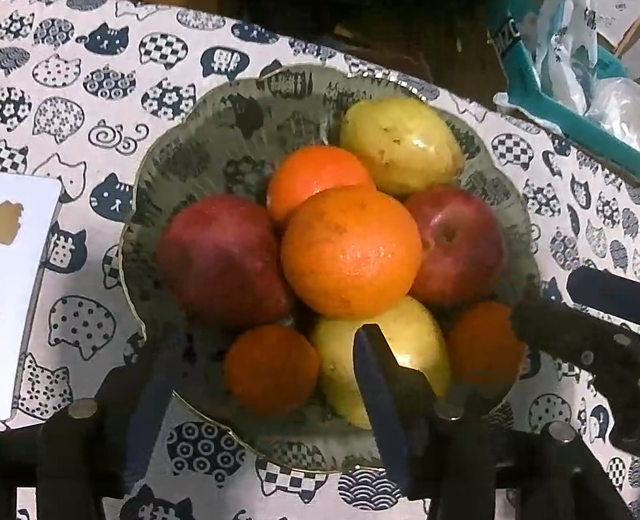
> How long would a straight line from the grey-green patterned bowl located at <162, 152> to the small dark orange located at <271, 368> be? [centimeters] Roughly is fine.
Estimated: 14 centimeters.
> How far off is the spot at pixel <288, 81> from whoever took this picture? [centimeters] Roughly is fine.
Roughly 28 centimeters.
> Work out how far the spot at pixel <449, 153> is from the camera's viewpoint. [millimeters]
Roughly 230 millimeters from the viewpoint.
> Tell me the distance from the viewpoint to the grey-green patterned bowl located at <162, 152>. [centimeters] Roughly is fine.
Somewhere near 21 centimeters.
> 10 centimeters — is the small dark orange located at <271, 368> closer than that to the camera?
No
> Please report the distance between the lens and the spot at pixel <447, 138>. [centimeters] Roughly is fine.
Estimated at 23 centimeters.
